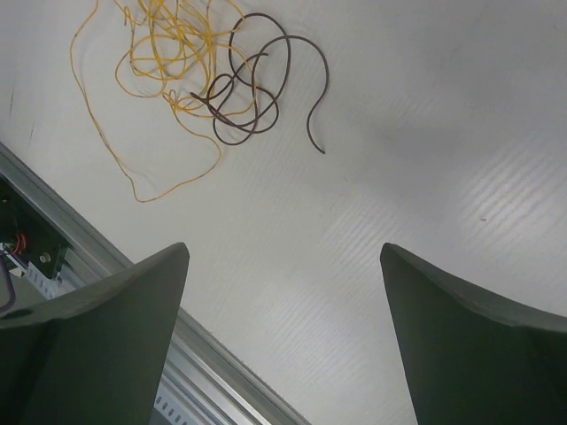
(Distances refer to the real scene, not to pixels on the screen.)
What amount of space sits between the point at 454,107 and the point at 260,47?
152 millimetres

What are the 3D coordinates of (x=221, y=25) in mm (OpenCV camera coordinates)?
(-52, -150, 280)

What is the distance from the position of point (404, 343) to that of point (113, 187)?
13.72 inches

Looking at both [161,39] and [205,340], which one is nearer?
[161,39]

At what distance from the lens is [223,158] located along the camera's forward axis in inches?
12.17

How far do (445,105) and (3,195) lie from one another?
0.520m

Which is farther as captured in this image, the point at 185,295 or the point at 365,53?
the point at 185,295

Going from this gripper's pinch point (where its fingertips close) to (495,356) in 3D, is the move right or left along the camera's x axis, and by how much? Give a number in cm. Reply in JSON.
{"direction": "right", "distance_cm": 4.3}

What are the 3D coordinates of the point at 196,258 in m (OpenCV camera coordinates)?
(-0.091, 0.049, 0.352)

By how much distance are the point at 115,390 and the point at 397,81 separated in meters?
0.239

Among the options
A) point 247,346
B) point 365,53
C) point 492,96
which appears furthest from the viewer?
point 247,346

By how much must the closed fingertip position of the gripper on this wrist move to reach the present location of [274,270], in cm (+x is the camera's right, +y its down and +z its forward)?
(-0.8, 3.8, 16.9)

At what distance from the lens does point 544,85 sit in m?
0.212

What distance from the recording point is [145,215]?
1.196 ft

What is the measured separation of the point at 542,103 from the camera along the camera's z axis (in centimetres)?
21.4

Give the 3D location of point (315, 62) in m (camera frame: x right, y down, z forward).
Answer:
(0.023, -0.111, 0.259)

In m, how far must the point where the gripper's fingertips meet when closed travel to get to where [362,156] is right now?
0.140

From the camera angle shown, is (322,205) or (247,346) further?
(247,346)

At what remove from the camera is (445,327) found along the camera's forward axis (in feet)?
0.293

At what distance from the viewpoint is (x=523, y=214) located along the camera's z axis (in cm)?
23.0

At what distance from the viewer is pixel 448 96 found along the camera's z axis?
0.232 m

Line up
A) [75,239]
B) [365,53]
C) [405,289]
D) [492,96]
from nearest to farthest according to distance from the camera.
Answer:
[405,289]
[492,96]
[365,53]
[75,239]

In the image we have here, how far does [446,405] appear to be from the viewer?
0.290 ft

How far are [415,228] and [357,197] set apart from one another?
0.162ft

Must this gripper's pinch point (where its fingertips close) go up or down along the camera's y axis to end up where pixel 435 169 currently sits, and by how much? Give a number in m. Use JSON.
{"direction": "up", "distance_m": 0.046}

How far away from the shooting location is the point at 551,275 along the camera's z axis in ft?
0.765

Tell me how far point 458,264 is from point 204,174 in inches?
8.92
